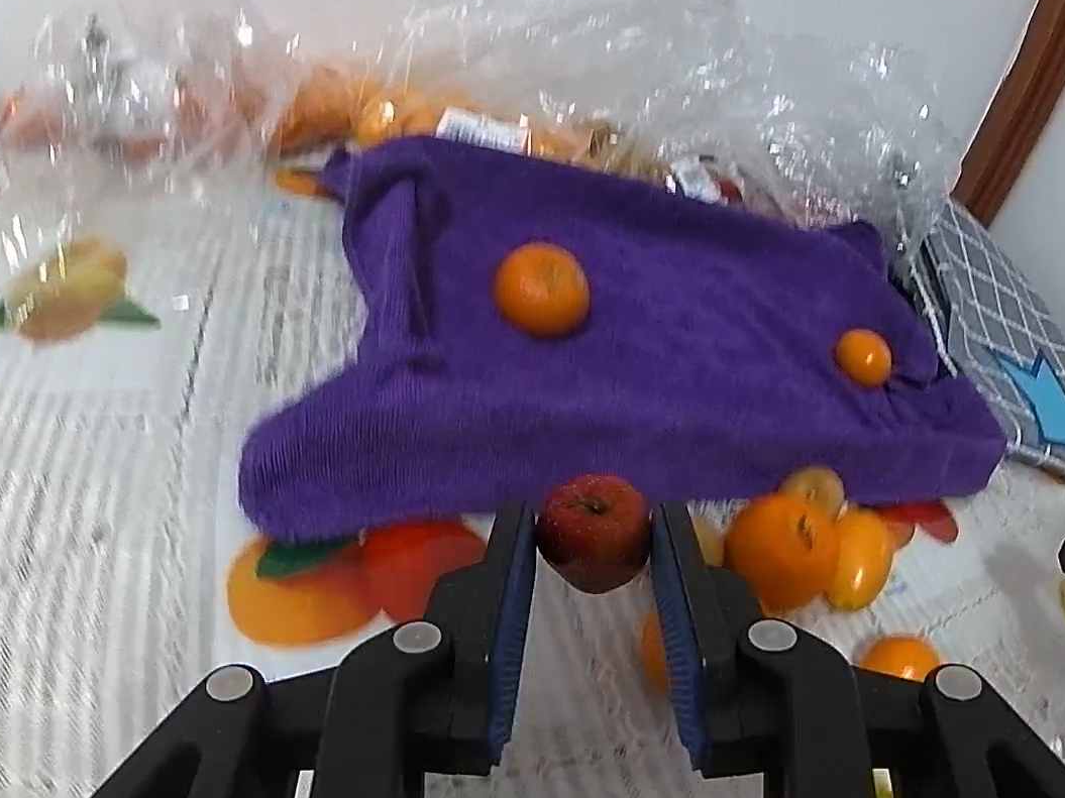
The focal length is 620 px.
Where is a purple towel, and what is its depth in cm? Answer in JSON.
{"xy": [699, 382], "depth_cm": 29.2}
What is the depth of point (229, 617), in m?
0.138
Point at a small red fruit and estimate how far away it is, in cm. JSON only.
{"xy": [592, 528], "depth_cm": 11.1}
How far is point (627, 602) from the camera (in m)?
0.192
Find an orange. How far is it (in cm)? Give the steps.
Position in the image: (541, 287)
Edges: (494, 290), (589, 290)
Span in pixels = 589 - 494 = 95 px
Physical span ~ 4.1 cm
Distance = focal length * physical span / span in pixels = 620 * 4.1 / 95 = 26.8 cm
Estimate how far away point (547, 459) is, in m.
0.198
